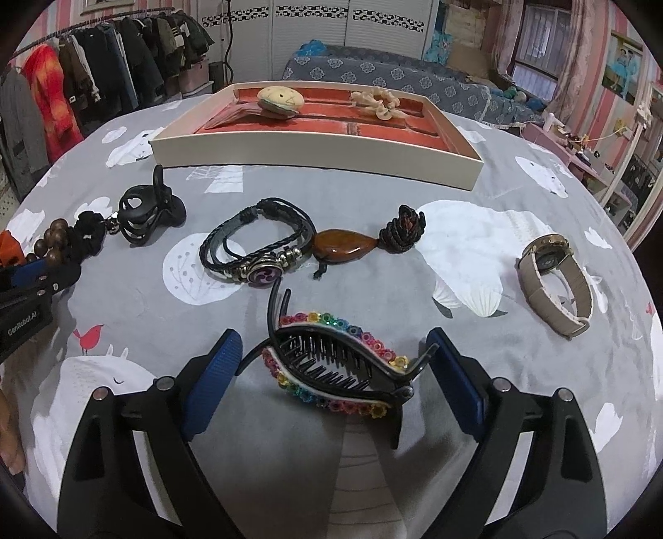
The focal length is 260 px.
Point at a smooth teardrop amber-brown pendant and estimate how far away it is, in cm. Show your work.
Location: (335, 246)
Edges: (313, 243), (371, 250)
Size in the image = sqrt((371 - 313)**2 + (250 - 243)**2) = 58 px
True size ~ 3.6 cm
Depth = focal length * true size / size in the image = 260 * 3.6 / 58 = 16.1 cm
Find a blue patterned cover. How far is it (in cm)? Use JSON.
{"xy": [473, 102], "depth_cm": 123.6}
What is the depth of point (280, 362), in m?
0.10
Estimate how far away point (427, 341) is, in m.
0.11
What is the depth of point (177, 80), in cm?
175.5
